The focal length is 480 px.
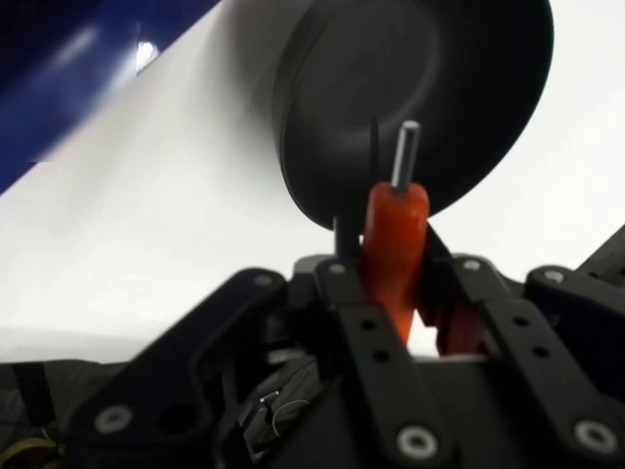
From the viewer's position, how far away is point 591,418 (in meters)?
0.078

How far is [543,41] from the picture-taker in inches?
11.04

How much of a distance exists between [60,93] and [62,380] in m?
1.869

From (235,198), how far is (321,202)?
67mm

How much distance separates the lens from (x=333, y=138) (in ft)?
1.149

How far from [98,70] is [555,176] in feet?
1.517

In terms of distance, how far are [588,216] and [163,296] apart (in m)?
0.509

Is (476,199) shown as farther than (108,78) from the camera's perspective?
Yes

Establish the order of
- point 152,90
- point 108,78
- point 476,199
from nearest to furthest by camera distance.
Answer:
point 108,78 < point 152,90 < point 476,199

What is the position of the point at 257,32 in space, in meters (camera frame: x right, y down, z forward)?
(-0.033, -0.120, 0.280)

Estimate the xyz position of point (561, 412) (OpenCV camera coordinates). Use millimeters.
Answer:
(41, 29, 79)

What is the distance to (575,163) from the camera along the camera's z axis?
50.3 centimetres

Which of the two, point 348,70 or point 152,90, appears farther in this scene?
point 348,70

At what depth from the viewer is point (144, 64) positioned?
19.7 cm

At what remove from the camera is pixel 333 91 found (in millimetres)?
329

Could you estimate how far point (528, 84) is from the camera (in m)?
0.302

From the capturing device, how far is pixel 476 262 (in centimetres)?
13.3

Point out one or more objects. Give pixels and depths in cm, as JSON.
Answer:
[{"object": "wrench", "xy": [395, 235], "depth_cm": 14.1}, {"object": "blue tool box", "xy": [13, 117], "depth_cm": 18.9}]
